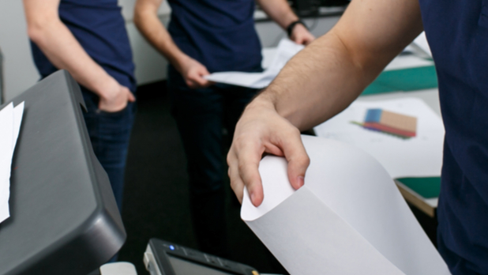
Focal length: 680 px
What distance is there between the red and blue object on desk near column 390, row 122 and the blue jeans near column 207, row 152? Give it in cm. 60
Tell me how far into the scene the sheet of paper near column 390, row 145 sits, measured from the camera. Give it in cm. 195
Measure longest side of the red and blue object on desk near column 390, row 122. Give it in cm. 19
